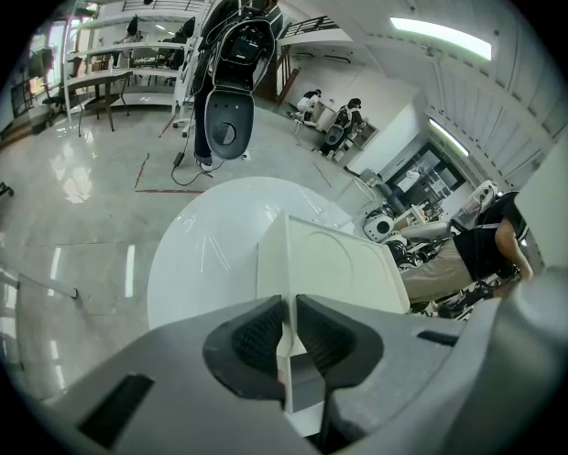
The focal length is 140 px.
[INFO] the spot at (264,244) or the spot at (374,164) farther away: the spot at (374,164)
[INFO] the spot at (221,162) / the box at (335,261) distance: 145.5 cm
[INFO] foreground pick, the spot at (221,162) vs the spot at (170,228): the spot at (170,228)
